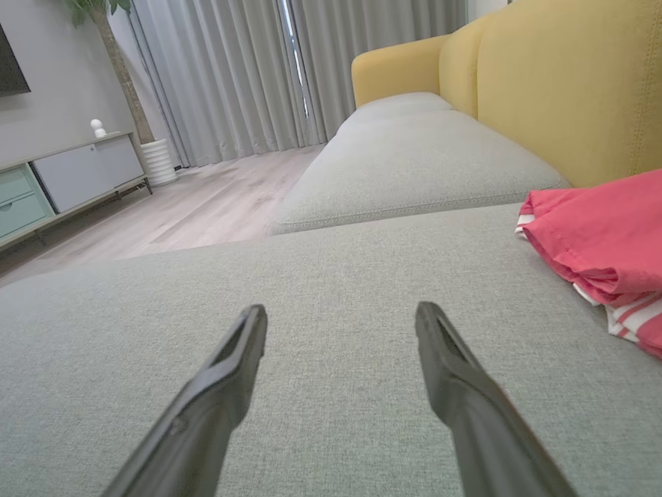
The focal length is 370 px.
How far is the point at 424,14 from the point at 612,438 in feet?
12.229

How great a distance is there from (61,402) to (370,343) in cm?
22.9

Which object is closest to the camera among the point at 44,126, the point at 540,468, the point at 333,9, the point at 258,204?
the point at 540,468

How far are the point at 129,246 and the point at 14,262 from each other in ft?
2.548

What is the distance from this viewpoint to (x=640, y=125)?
0.511 m

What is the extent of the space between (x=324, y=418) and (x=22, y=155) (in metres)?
3.034

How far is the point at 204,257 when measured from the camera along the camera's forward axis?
1.536 ft

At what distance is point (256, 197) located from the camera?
230.1 centimetres

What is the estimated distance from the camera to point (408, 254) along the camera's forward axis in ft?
1.149

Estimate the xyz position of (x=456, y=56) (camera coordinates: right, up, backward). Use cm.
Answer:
(58.9, 89.6, -179.9)

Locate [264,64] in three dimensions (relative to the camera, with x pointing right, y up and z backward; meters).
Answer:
(-0.615, 1.691, -3.579)

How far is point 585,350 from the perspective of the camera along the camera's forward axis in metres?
0.208

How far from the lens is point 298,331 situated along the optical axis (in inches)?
10.67

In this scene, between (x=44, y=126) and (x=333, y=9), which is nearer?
(x=44, y=126)

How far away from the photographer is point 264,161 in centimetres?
346.6

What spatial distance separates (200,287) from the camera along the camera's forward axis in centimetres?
37.0

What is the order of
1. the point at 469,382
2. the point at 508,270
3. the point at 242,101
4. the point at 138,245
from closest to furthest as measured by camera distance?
the point at 469,382 → the point at 508,270 → the point at 138,245 → the point at 242,101

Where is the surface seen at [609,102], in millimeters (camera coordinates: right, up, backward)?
(410, 216, -549)

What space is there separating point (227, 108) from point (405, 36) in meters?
1.778

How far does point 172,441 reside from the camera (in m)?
0.059

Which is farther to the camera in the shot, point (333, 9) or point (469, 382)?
point (333, 9)

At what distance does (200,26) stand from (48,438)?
406.4 centimetres

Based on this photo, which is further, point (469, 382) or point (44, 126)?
point (44, 126)
